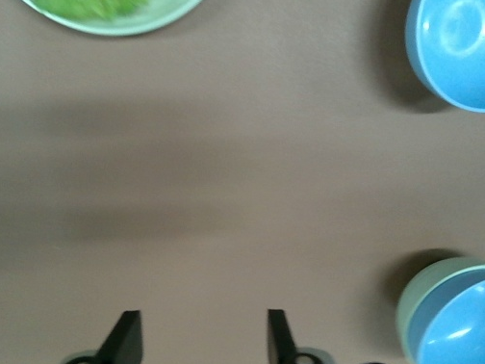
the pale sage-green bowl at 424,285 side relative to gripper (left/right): Right.
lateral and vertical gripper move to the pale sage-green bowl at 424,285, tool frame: Right by 195mm / down by 47mm.
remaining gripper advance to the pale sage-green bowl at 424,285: 182mm.
